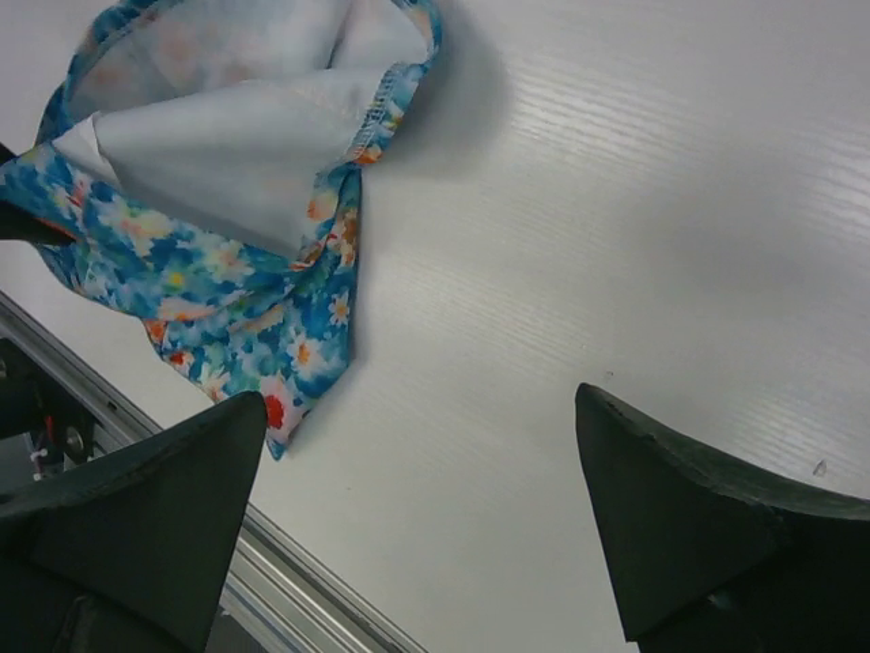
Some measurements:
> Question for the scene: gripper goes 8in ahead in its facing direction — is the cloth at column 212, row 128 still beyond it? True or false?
false
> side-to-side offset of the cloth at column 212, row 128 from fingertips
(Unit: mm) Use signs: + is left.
+100
